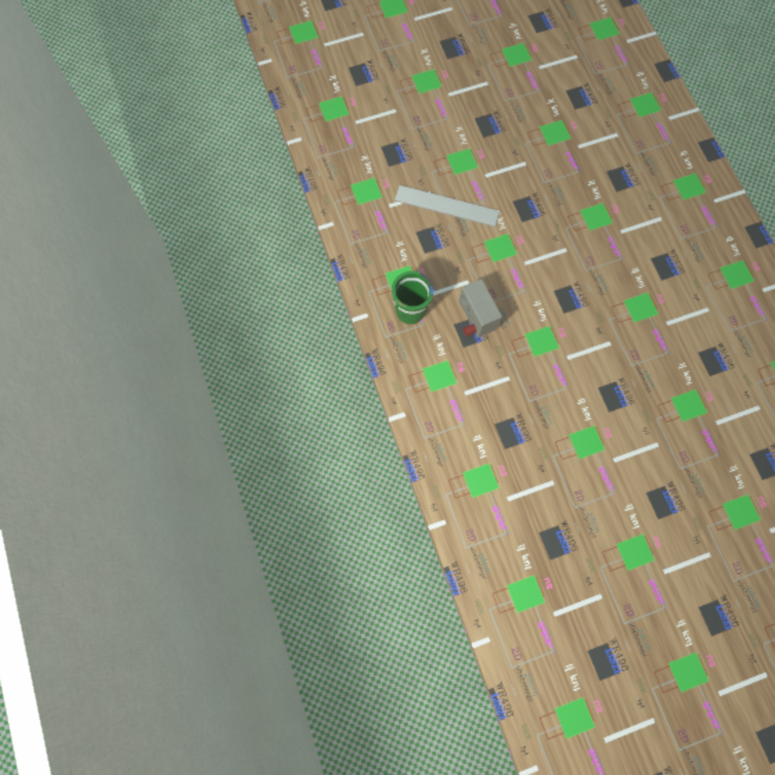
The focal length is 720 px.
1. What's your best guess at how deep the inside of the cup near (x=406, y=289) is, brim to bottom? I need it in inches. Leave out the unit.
2.8
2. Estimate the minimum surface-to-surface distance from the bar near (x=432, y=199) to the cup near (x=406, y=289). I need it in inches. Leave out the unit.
5.7
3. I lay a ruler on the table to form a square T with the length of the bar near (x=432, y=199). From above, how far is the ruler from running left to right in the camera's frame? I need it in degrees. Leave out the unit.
76
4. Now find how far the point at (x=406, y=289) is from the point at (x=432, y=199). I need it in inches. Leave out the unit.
6.7
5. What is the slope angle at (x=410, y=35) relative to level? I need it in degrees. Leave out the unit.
0
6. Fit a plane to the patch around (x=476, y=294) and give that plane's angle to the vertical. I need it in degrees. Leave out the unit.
89
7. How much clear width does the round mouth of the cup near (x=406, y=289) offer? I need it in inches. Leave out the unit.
1.9
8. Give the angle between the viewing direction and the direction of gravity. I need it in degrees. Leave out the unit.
17
